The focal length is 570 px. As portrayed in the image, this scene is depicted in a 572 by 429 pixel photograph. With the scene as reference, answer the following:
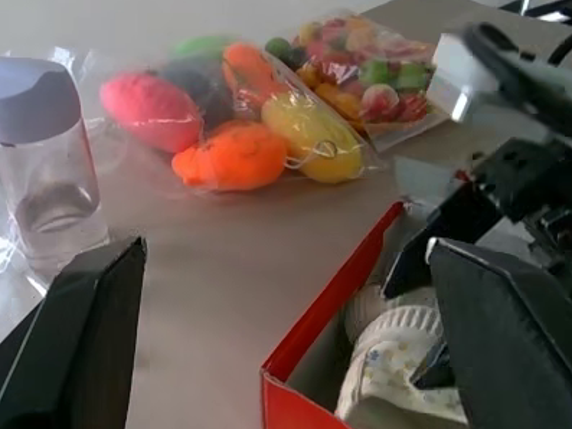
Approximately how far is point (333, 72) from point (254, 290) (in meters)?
0.235

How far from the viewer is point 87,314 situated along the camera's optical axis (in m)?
0.069

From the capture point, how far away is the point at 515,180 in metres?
0.228

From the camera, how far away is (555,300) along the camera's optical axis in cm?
7.6

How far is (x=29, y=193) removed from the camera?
302 mm

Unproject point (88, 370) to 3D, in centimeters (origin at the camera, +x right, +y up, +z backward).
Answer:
(-2.3, -1.8, -6.4)

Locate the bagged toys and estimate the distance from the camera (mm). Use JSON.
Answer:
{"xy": [257, 121], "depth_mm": 431}

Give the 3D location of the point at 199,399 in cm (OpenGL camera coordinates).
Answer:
(-4.5, -9.5, -28.5)

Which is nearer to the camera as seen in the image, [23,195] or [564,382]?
[564,382]

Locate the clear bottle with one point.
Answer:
(41, 166)

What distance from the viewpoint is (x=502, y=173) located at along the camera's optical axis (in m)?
0.236

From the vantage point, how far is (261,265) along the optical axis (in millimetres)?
359

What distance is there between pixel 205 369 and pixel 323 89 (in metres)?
0.279

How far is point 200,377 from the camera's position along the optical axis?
0.294 m

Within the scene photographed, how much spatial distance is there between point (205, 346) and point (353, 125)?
8.91 inches

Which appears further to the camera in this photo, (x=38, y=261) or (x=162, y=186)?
(x=162, y=186)

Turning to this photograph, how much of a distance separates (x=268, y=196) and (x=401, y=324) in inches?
6.94

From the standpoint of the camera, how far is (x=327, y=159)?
408 mm

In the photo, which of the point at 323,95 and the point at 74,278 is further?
the point at 323,95
